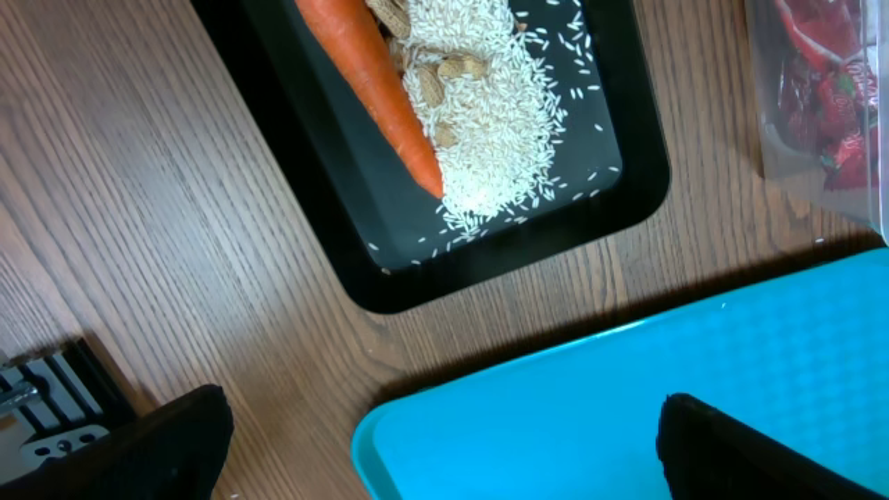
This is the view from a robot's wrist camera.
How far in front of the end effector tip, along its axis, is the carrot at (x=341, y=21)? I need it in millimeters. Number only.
171

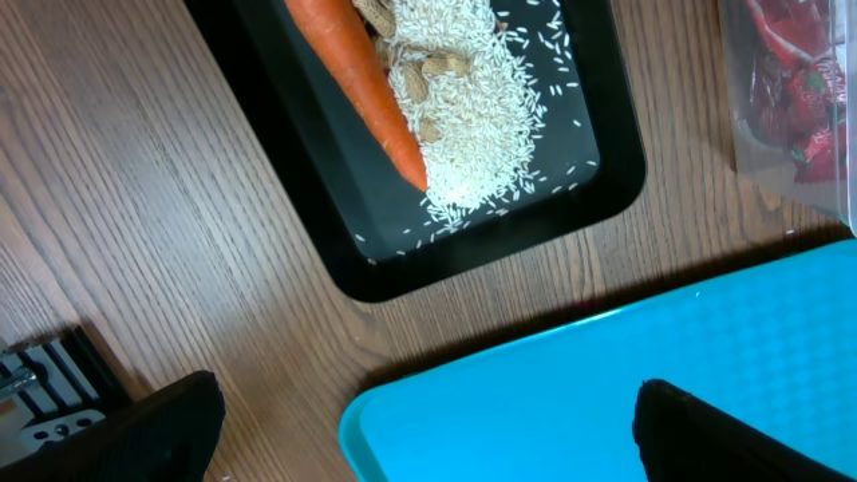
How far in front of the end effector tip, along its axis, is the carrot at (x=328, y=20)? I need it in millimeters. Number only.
171

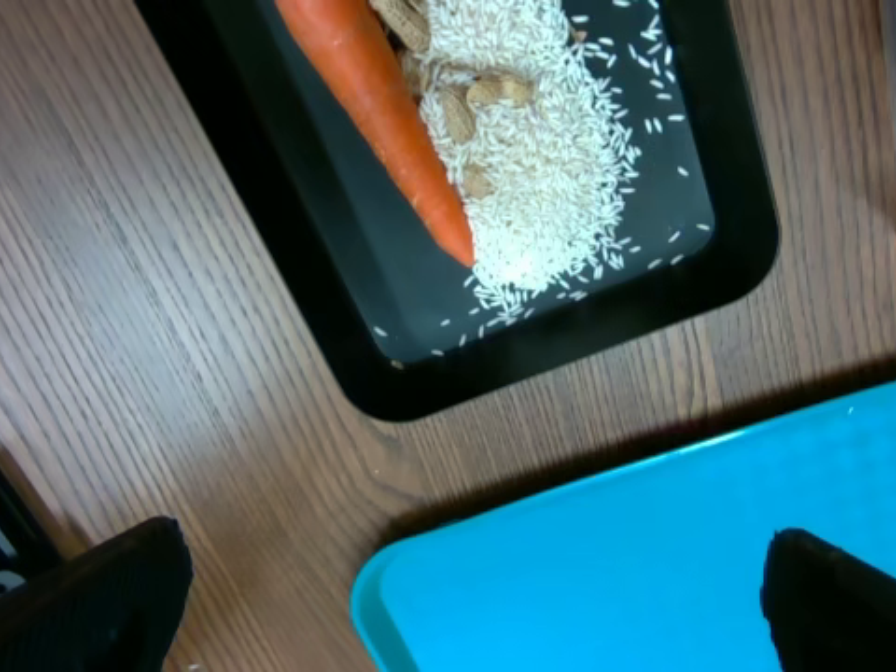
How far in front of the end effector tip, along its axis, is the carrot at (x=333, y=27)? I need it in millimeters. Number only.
171

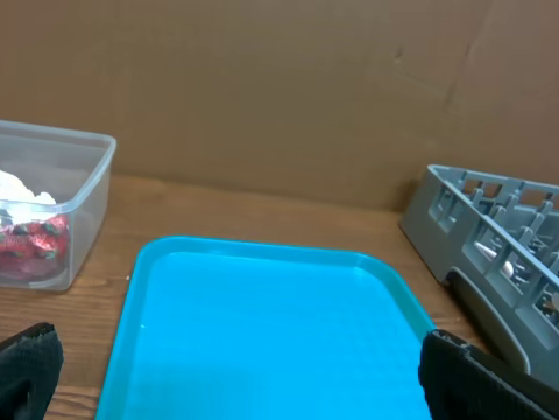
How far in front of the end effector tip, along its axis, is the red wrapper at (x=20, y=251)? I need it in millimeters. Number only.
207

